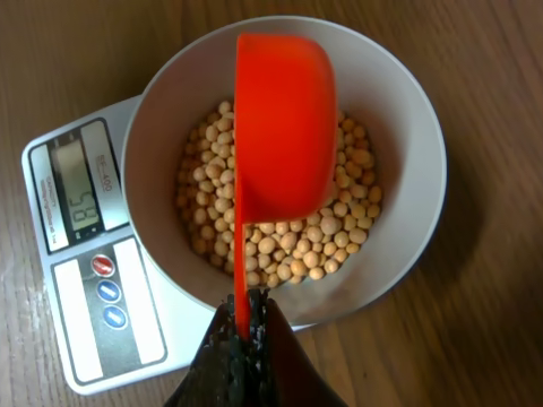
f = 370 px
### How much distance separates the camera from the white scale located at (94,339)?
About 7.4 in.

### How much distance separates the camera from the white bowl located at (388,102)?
About 6.0 in.

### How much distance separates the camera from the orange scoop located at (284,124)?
About 4.1 in.

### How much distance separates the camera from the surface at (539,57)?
About 9.3 in.

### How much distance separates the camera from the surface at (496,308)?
About 8.2 in.

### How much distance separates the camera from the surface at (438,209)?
About 5.2 in.

